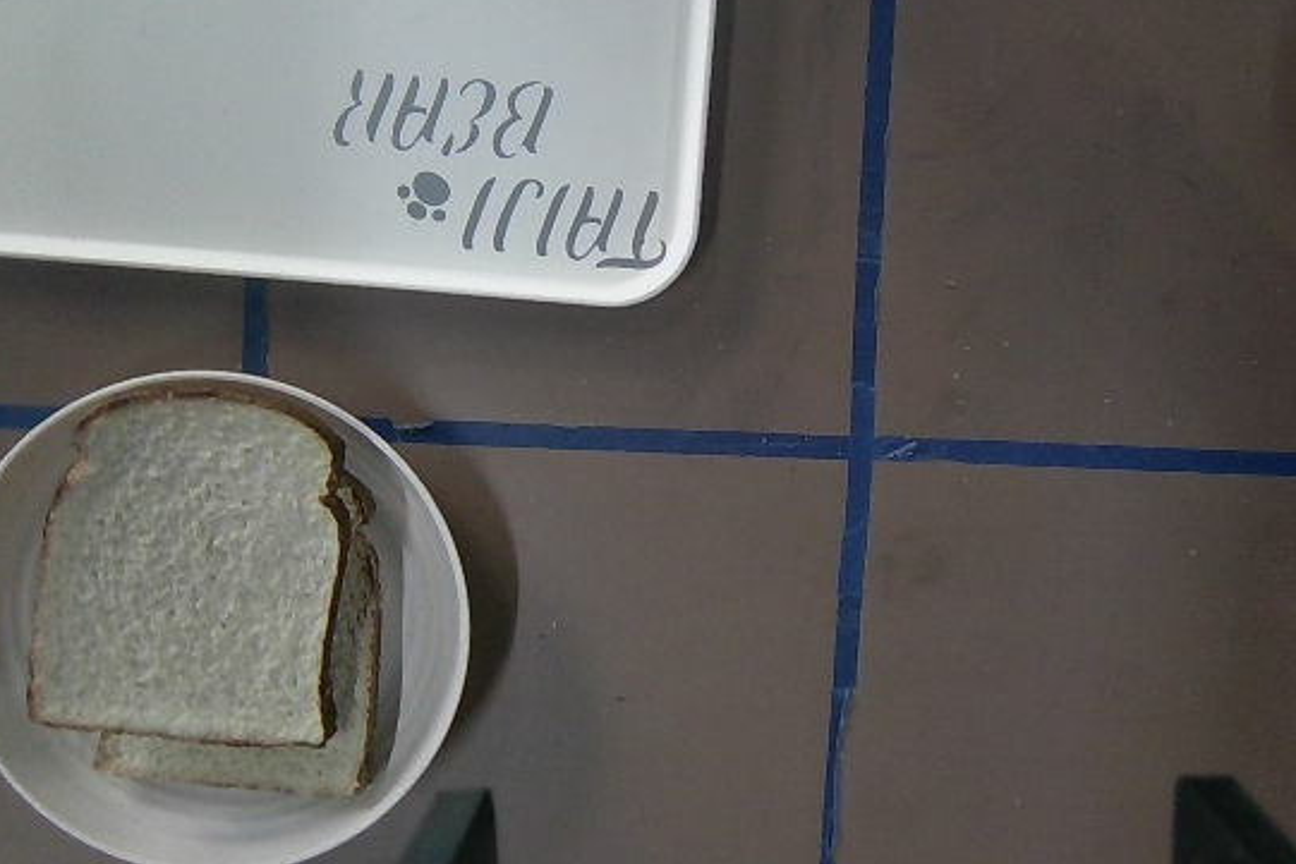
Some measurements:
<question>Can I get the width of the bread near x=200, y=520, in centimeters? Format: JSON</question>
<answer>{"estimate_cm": 10.3}</answer>
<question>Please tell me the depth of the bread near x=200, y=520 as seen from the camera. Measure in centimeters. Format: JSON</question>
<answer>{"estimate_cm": 40.4}</answer>
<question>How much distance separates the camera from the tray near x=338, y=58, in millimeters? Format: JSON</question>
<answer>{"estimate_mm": 433}</answer>
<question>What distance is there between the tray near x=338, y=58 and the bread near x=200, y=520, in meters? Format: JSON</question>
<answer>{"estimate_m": 0.183}</answer>
